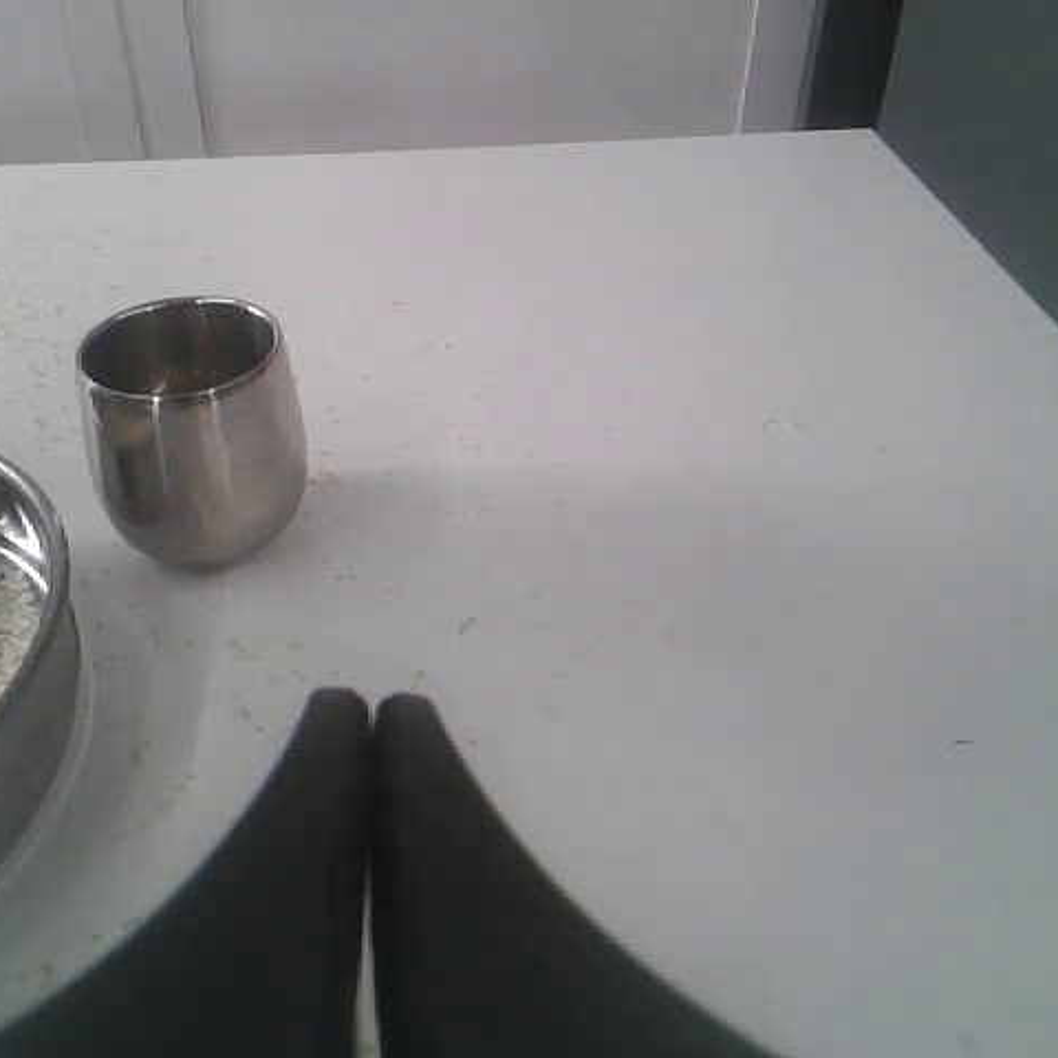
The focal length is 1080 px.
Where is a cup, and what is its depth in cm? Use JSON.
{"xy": [192, 430], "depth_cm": 35.1}
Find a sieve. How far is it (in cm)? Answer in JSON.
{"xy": [23, 728], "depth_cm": 29.0}
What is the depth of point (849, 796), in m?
0.299
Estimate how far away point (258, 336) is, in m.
0.382
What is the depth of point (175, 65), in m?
0.935
